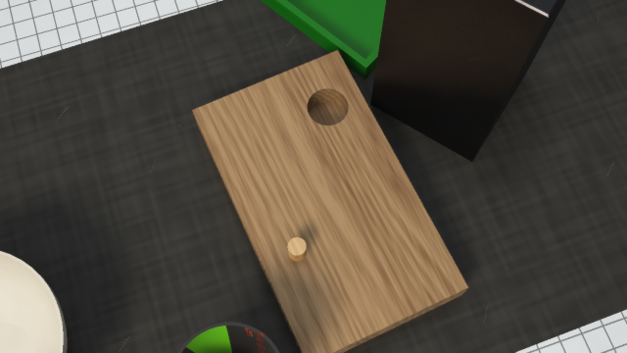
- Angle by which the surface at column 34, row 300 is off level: 52 degrees
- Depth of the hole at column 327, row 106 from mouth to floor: 0.020 metres
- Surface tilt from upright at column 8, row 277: 31 degrees
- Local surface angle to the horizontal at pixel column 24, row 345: 0 degrees
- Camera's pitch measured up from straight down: 21 degrees
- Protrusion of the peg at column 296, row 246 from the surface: 0.014 metres
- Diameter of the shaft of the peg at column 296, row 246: 0.011 metres
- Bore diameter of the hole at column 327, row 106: 0.028 metres
